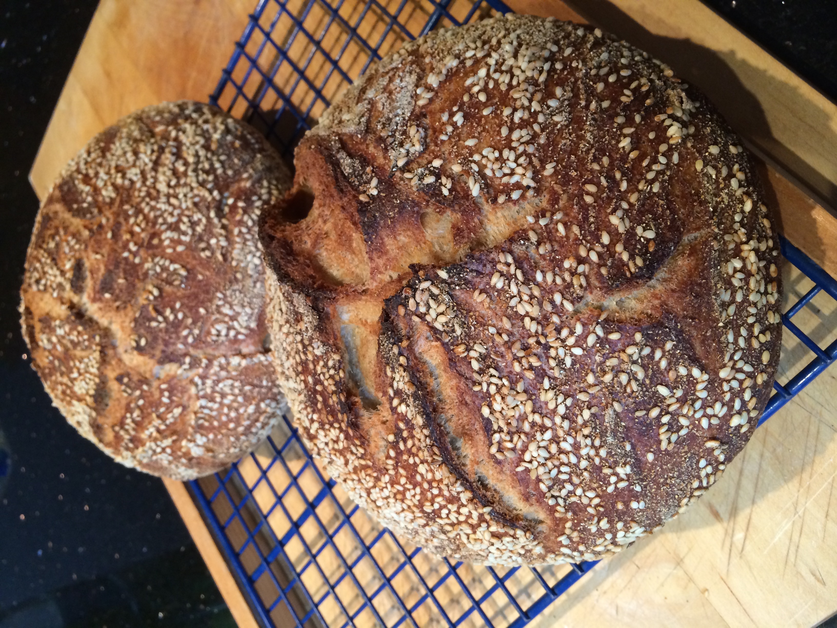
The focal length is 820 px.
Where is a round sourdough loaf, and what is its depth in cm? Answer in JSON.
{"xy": [524, 292], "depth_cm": 28.3}
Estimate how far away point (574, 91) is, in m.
0.29
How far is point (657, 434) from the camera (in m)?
0.29
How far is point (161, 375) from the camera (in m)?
0.39
